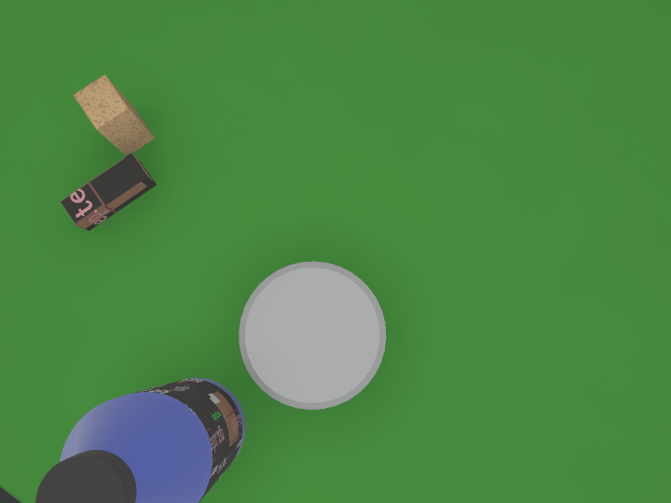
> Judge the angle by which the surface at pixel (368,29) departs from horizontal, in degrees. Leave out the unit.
0
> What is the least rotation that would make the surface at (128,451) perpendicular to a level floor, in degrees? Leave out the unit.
24
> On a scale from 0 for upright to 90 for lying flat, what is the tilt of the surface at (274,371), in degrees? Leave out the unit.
90
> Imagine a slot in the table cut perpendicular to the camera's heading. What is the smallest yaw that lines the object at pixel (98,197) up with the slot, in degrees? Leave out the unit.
36
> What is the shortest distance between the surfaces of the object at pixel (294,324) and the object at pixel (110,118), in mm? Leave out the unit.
120
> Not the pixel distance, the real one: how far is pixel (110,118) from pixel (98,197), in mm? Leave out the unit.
54
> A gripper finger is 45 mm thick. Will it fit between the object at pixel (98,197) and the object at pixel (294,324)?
Yes
